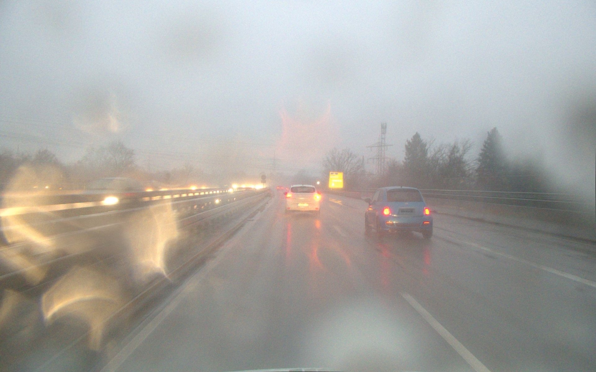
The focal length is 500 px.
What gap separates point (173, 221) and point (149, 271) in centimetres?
329

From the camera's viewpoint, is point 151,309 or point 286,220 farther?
point 286,220

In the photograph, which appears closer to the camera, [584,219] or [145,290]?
[145,290]

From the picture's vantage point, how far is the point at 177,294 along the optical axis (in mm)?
6844

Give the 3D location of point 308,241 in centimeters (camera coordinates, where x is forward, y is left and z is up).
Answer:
(2333, -26, -258)

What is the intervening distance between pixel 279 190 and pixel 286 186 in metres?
0.38

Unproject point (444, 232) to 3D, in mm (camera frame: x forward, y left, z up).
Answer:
(13651, -3865, -1282)

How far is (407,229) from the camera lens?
536 inches

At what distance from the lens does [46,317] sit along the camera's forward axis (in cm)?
514

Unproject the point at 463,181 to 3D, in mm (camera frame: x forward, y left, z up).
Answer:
(13618, -4355, 44)

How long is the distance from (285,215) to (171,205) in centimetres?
708

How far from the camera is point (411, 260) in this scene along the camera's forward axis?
1356cm

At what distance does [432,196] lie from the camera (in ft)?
45.2

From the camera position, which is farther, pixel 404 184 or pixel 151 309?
pixel 404 184

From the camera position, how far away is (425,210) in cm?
1373

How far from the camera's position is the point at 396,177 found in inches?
546

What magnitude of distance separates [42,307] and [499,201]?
2455 centimetres

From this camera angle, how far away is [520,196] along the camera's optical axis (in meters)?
24.0

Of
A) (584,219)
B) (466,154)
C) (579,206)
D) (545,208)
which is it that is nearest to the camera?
(466,154)

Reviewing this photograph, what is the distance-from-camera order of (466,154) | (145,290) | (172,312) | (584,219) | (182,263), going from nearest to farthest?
(172,312), (145,290), (182,263), (466,154), (584,219)

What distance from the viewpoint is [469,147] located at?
538 inches

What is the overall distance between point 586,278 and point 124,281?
24.6 ft

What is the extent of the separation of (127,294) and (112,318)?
1.10 m
